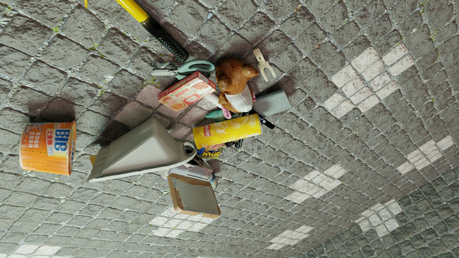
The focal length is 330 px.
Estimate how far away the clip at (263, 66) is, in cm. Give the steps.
Edge pixels: (257, 47), (273, 77)
Actual size across the line of sight ≈ 9.9 cm
Size in pixels = √((273 - 257)² + (77 - 47)²) = 34 px
Distance = focal length × actual size / size in pixels = 330 × 9.9 / 34 = 96.1 cm
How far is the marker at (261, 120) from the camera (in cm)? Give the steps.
Edge pixels: (249, 111), (274, 127)
Actual size across the line of sight ≈ 10.0 cm
Size in pixels = √((274 - 249)² + (127 - 111)²) = 30 px
Distance = focal length × actual size / size in pixels = 330 × 10.0 / 30 = 110.0 cm
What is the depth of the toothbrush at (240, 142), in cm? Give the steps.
Edge pixels: (242, 112), (237, 149)
Actual size across the line of sight ≈ 12.8 cm
Size in pixels = √((242 - 237)² + (149 - 112)²) = 37 px
Distance = focal length × actual size / size in pixels = 330 × 12.8 / 37 = 114.2 cm
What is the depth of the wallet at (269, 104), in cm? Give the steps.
Edge pixels: (253, 109), (287, 98)
Actual size across the line of sight ≈ 11.9 cm
Size in pixels = √((287 - 253)² + (109 - 98)²) = 36 px
Distance = focal length × actual size / size in pixels = 330 × 11.9 / 36 = 109.1 cm
